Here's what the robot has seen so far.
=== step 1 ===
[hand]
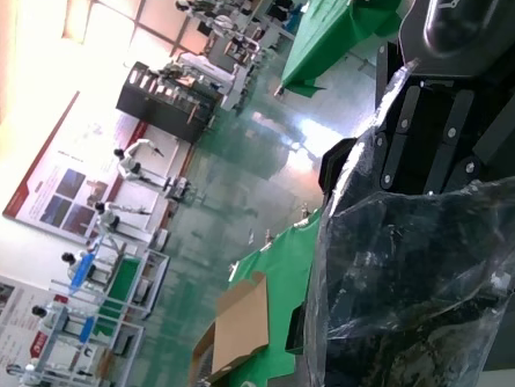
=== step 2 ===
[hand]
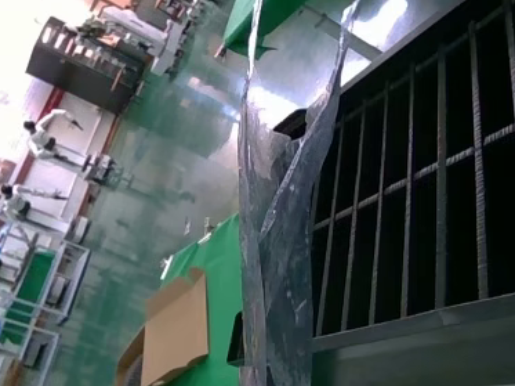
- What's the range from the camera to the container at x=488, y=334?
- 38 centimetres
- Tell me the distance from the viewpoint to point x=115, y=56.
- 746 centimetres
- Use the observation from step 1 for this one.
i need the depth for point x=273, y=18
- 473 centimetres
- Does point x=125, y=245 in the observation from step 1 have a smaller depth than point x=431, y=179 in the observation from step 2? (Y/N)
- N
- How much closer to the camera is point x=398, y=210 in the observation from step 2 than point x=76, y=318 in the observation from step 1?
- 563 centimetres
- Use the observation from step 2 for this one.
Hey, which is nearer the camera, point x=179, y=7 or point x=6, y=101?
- point x=179, y=7
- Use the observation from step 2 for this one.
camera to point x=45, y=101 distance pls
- 769 centimetres
